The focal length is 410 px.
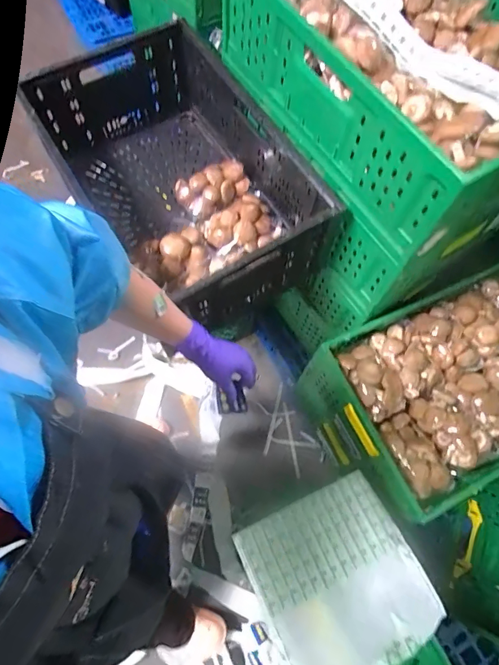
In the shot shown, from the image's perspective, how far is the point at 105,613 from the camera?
1.639 feet

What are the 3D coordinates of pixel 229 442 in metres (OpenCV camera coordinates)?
(-0.065, 0.360, 1.322)

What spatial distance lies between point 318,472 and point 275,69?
1055 millimetres

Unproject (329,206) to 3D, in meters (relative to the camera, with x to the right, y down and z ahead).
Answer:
(0.144, -0.224, 0.723)

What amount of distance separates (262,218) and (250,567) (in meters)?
0.705

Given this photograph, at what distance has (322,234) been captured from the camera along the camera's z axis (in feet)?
2.566

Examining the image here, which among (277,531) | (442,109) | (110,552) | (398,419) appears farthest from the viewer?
(398,419)

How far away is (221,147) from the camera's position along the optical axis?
3.331ft

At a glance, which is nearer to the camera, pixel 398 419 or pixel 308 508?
pixel 308 508

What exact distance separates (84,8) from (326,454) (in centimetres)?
248.7

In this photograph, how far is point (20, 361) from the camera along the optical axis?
238mm

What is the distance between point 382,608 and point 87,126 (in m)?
1.150

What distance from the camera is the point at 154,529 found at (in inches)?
22.79

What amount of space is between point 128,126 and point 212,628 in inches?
51.30

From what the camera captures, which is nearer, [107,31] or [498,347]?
[498,347]

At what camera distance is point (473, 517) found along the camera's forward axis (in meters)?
1.110

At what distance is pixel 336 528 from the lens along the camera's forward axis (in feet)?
2.327

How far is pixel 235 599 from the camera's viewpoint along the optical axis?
108.6 cm

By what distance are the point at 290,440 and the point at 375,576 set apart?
2.034 feet

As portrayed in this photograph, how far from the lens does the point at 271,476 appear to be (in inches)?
48.01

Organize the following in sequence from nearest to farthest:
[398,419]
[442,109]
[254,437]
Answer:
1. [442,109]
2. [398,419]
3. [254,437]

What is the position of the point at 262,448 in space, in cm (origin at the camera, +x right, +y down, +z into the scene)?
(4.1, 37.5, 130.8)

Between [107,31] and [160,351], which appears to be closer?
[160,351]
